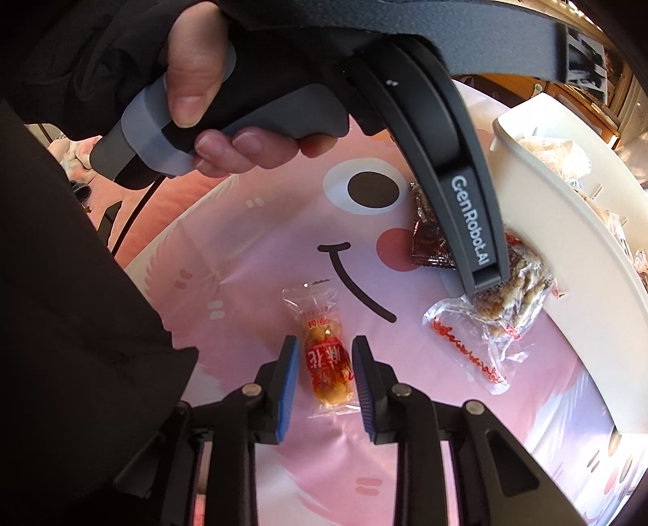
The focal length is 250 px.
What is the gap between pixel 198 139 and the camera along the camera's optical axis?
0.245ft

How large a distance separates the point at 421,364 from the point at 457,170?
0.359 feet

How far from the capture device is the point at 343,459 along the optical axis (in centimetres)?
10.8

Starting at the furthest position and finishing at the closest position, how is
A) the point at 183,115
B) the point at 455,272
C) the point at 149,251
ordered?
the point at 149,251 > the point at 455,272 > the point at 183,115

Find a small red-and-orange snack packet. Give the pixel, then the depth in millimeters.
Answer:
(325, 359), 115 millimeters

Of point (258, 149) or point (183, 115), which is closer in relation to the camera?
point (183, 115)

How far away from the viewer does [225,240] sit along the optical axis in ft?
0.580

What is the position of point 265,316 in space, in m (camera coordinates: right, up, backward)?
(-0.037, -0.023, -0.148)

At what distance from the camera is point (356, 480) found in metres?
0.102

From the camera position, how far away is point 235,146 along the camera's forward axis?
8.2 cm

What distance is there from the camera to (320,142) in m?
0.090

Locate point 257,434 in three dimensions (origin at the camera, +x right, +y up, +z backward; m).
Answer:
(-0.021, -0.049, -0.065)

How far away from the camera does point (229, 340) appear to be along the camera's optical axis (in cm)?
14.3

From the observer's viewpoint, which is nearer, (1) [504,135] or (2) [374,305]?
(1) [504,135]

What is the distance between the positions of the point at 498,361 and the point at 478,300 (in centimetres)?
4.3

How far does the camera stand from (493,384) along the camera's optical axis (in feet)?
0.378

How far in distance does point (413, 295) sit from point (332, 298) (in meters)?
0.050

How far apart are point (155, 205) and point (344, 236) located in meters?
0.432
